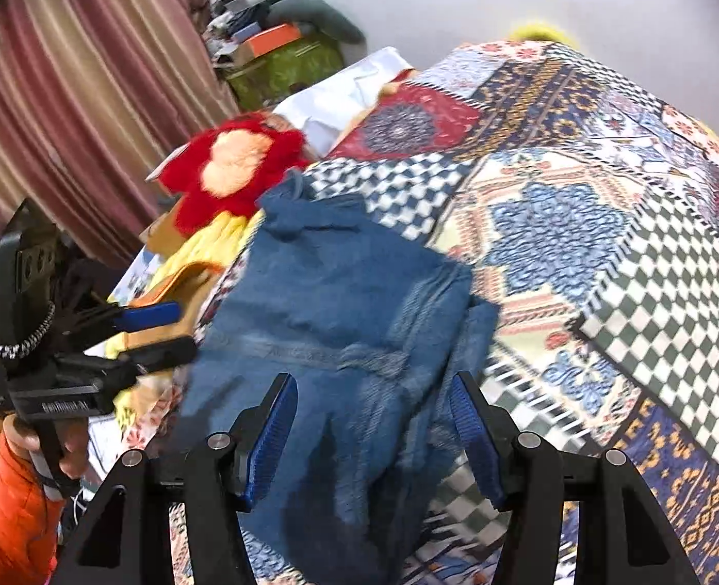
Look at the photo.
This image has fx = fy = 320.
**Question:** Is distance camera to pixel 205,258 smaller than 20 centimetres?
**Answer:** No

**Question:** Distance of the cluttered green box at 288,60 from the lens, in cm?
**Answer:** About 110 centimetres

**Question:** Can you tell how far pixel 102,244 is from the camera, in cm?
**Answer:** About 119 centimetres

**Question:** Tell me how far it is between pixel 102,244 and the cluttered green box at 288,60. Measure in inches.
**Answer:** About 49 inches

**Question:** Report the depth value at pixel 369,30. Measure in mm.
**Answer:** About 1142 millimetres

